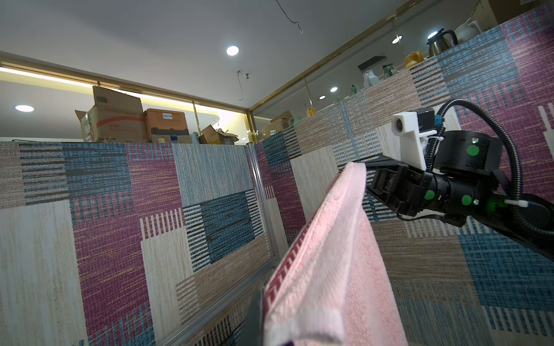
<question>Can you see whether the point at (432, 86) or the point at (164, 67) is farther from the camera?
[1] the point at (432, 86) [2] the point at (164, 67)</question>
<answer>2</answer>
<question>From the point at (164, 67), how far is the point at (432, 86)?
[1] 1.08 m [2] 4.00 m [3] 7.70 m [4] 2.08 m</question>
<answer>4</answer>
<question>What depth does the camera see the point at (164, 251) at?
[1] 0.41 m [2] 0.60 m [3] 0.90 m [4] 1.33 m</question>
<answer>2</answer>
